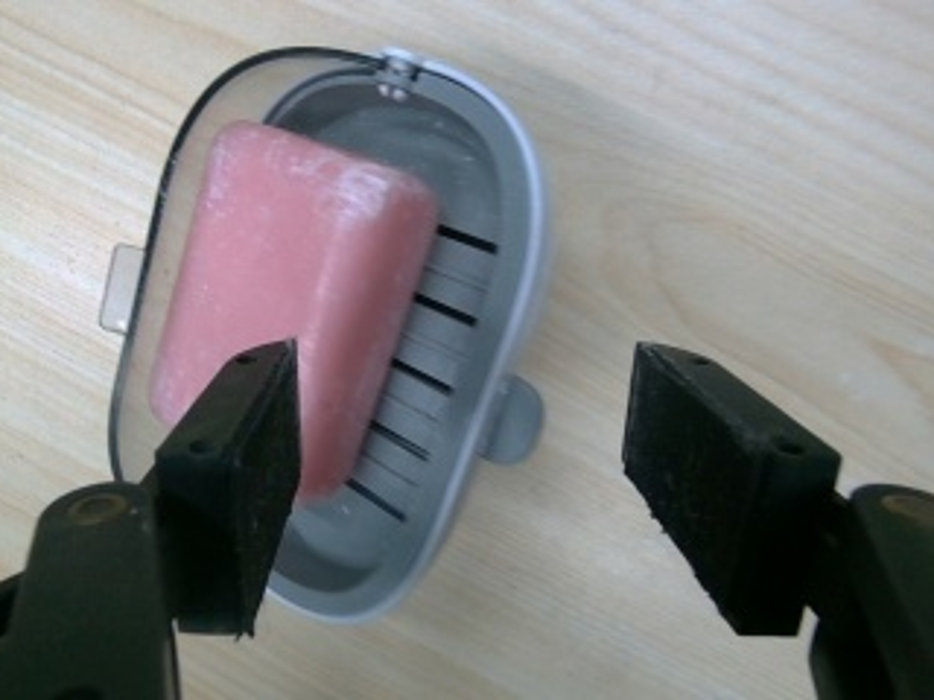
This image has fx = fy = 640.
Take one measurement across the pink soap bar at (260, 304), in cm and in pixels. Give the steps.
True size ≈ 5.6 cm
Edge pixels: (179, 277), (395, 349)
Apparent size = √((395 - 179)² + (349 - 277)²) = 228 px
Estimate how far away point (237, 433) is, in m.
0.074
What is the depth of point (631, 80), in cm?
17.2
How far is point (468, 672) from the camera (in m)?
0.212
